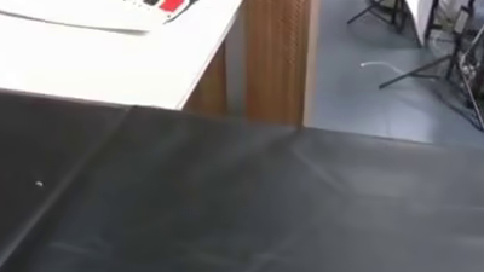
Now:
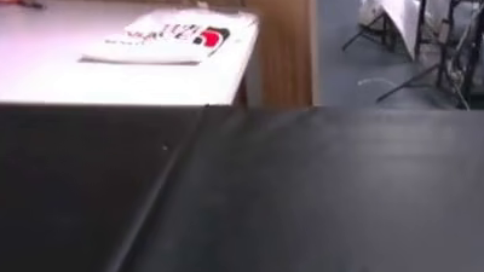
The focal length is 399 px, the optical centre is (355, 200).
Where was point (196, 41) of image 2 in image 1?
[149, 0]
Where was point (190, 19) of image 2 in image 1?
out of view
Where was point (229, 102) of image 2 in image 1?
[178, 103]
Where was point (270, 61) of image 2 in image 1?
[258, 34]
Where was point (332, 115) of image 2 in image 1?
[324, 144]
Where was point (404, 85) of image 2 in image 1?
[411, 73]
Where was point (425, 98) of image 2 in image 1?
[431, 91]
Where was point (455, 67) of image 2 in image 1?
[468, 61]
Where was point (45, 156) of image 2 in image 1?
out of view
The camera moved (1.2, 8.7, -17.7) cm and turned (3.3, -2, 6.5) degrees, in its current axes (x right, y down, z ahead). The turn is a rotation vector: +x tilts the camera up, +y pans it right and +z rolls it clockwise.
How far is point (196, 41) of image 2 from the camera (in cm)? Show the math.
Match in image 1: (149, 0)
Lens distortion: small
Without the rotation = (149, 0) rotated by (-3.3, 2, -6.5) degrees = (152, 54)
Shift in x = 152 - 196 = -44 px
Pixels from centre = 152 - 355 = -203 px
Depth = (focal length * move right - pixels from centre * move ahead) / shift = (399 * 1.2 - (-203) * (-17.7)) / (-44) = (478.8 - 3593.1) / (-44) = -3114.3 / (-44) = 70.8 cm
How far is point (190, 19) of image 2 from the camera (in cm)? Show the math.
Match in image 1: out of view, so can't triangulate
Estimated depth ≈ 81.7 cm
